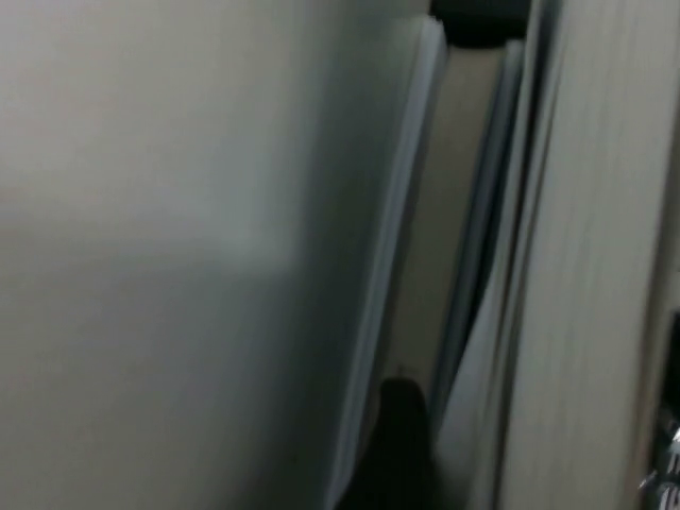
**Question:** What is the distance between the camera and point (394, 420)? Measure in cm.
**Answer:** 9.3

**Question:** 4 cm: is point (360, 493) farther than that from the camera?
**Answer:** yes

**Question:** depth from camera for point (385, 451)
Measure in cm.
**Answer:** 8.4

